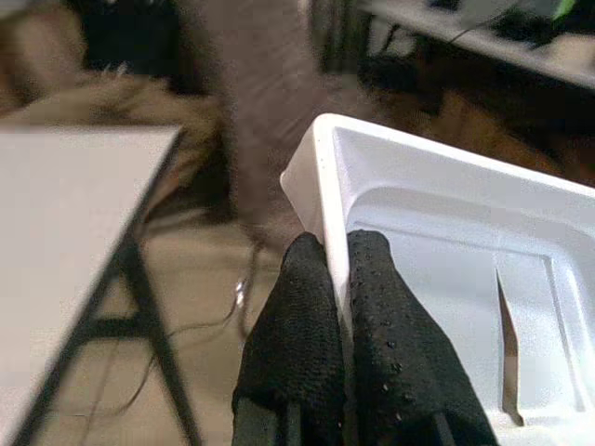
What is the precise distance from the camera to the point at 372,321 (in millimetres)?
62

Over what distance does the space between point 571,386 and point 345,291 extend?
4.41 inches

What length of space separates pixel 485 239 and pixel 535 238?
0.078 ft

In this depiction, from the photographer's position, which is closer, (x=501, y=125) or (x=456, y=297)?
(x=456, y=297)

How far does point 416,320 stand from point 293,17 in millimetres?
919

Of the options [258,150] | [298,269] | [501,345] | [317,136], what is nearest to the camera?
[298,269]

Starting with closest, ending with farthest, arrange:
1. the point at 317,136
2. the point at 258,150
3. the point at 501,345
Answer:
the point at 317,136
the point at 501,345
the point at 258,150

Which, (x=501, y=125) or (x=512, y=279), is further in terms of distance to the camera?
(x=501, y=125)

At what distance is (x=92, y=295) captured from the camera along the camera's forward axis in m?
0.242

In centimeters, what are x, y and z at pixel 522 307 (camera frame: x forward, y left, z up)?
(13.9, -8.2, -3.1)

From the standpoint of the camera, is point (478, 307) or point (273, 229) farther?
point (273, 229)

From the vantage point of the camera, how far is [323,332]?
0.200ft

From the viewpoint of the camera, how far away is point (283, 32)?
0.814 m

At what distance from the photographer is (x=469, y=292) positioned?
5.19 inches

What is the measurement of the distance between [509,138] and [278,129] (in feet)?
1.795

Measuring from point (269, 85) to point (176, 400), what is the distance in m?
0.602

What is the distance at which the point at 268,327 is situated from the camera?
0.063 metres

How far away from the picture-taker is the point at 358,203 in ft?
0.401

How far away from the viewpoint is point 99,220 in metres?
0.295

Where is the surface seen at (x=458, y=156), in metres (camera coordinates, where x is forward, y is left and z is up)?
(0.115, -0.048, 0.020)

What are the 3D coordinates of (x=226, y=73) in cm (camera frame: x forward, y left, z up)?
(65.1, 12.5, 25.6)

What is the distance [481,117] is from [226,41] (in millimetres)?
699

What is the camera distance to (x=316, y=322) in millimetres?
62
